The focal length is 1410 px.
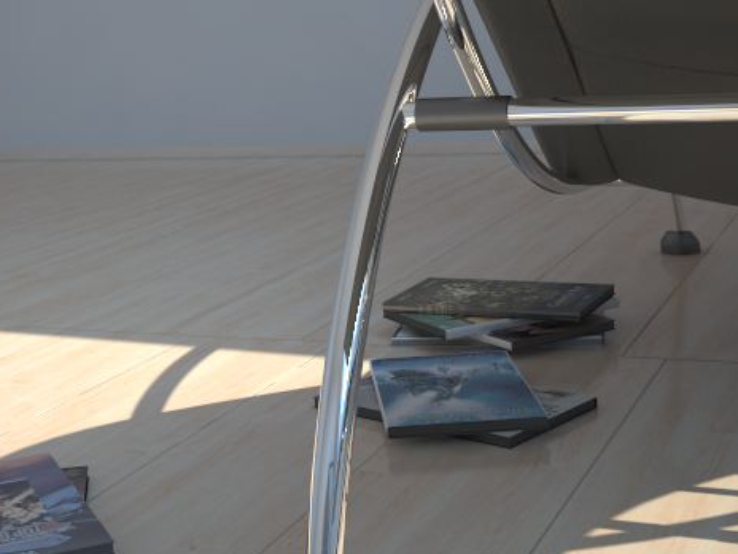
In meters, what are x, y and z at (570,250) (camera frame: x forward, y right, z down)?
(2.83, 0.40, -0.05)

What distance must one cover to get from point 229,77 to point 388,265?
6.96 ft

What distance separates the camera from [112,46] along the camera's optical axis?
193 inches

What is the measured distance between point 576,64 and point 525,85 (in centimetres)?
6

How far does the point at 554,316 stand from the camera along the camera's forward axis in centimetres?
208

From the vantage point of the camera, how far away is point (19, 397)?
2.00 meters

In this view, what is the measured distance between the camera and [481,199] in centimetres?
355

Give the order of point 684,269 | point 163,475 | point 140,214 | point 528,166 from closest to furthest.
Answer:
point 528,166 < point 163,475 < point 684,269 < point 140,214

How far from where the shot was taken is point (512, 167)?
4.11 metres

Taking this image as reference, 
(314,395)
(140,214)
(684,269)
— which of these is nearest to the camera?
(314,395)

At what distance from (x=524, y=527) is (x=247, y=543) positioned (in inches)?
10.8

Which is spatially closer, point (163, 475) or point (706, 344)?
point (163, 475)

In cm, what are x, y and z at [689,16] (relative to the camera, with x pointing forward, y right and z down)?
(136, 31, -25)

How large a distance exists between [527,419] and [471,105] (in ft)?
1.71

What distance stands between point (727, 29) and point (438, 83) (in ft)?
10.3

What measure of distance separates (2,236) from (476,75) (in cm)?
231

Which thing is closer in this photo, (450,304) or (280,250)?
(450,304)

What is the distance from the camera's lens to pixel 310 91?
465 cm

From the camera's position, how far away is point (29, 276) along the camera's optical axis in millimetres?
2893

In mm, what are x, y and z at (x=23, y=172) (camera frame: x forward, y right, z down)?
(4752, -1184, -354)

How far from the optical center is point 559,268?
8.77ft

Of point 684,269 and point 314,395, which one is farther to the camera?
point 684,269

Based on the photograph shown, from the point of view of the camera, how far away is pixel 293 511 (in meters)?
1.51
